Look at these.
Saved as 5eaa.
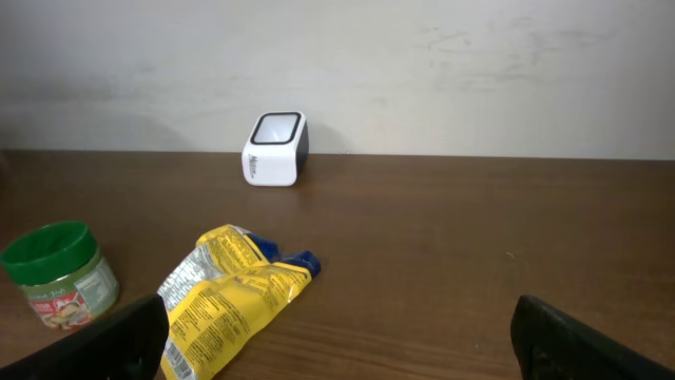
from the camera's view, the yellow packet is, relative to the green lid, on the right.
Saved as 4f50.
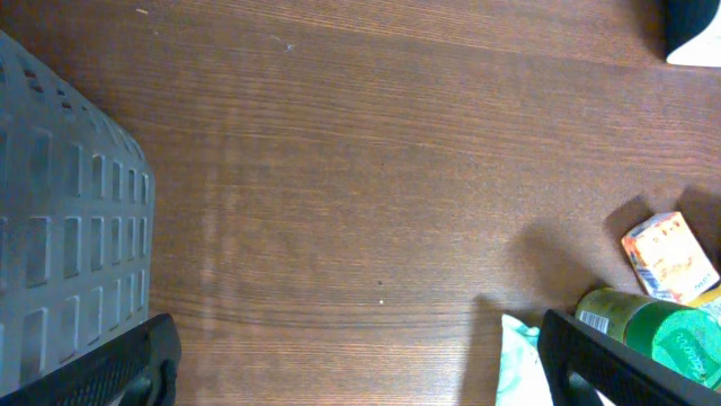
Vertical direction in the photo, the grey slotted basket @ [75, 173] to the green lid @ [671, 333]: down.
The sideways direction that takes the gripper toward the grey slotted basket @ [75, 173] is left.
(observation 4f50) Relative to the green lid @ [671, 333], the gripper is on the left.
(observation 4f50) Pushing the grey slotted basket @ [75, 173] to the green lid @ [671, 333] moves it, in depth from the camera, farther
